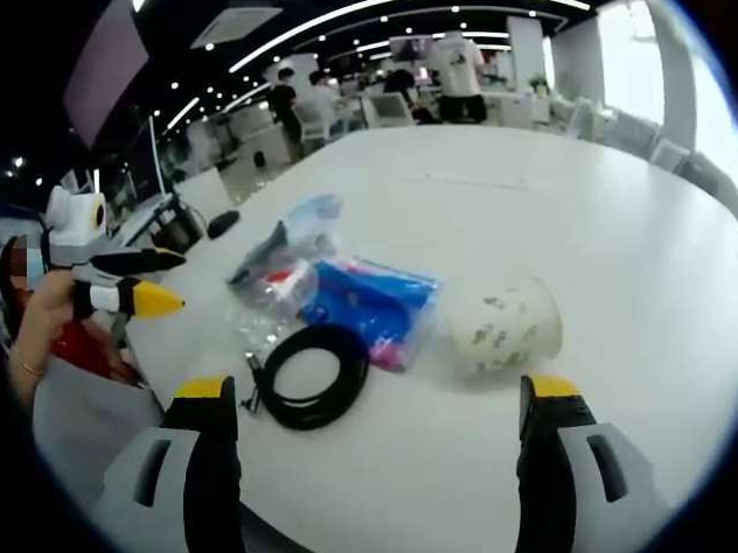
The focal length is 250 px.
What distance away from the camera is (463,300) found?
0.239 meters

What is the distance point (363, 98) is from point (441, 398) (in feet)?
12.006

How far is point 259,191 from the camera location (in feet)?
2.168

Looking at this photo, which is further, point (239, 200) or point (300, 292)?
point (239, 200)

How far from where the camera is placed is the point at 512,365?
0.512ft

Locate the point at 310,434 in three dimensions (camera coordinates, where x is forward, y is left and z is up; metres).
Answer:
(0.171, 0.049, -0.131)

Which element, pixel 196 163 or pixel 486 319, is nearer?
pixel 486 319

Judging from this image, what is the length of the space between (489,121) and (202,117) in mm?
5277

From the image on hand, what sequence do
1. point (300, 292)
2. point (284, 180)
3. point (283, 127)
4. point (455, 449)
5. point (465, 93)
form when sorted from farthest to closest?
point (283, 127), point (465, 93), point (284, 180), point (300, 292), point (455, 449)

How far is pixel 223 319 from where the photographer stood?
29.5 centimetres

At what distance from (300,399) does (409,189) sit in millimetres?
394

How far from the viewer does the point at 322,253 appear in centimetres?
28.6

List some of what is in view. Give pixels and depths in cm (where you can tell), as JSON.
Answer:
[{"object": "blue bag", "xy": [370, 302], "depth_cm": 24.3}, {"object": "cable", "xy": [315, 375]}, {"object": "speckled cup", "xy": [507, 327], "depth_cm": 14.7}]

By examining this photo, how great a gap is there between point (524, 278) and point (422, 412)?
181 mm

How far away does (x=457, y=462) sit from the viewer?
0.133m

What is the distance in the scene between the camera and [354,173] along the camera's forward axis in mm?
573

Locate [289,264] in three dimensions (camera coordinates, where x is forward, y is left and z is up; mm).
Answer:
(255, 86, 13)

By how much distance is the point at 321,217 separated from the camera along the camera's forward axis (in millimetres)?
267
